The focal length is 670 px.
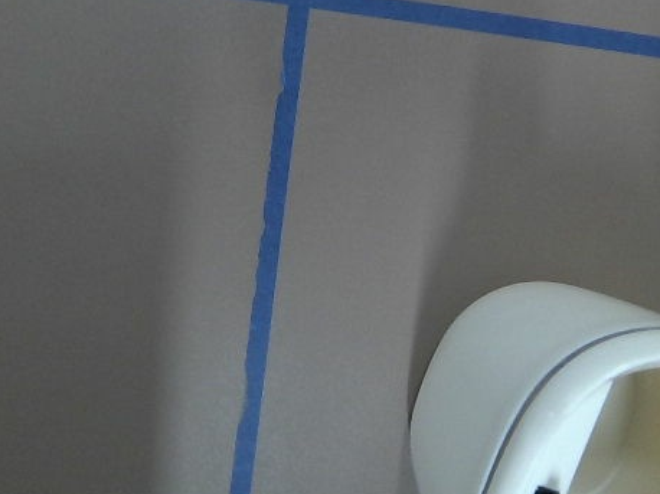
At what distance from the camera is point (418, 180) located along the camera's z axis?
12.63 inches

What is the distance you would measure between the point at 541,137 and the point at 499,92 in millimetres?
30

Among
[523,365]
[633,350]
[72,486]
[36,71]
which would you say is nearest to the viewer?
[633,350]

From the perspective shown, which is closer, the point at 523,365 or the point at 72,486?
the point at 523,365

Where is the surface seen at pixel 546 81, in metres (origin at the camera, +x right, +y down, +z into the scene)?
(0.105, -0.081, 0.319)

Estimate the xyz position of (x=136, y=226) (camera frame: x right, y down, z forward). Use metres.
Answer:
(-0.091, -0.010, 0.315)

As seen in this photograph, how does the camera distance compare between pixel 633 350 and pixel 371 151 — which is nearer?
pixel 633 350

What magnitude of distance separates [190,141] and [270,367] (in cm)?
11.5

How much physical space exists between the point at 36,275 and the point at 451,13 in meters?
0.232

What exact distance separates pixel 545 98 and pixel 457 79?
4.4 centimetres

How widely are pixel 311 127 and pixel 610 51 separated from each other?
0.151 meters

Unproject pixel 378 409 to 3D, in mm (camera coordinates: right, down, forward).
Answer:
(24, 80, 333)

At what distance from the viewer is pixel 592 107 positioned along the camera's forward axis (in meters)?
0.322

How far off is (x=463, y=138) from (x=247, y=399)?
0.540 ft

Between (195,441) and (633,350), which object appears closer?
(633,350)

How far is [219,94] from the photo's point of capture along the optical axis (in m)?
0.310

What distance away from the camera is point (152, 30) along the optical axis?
305 millimetres

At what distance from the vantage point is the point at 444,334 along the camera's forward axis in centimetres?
33.0

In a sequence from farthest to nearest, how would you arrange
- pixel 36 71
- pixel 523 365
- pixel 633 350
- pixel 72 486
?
pixel 72 486 > pixel 36 71 > pixel 523 365 > pixel 633 350

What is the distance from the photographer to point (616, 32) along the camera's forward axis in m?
0.318

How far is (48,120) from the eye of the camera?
30.7 cm

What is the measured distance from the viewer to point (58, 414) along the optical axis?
1.063ft

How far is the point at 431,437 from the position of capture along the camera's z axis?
0.277 meters
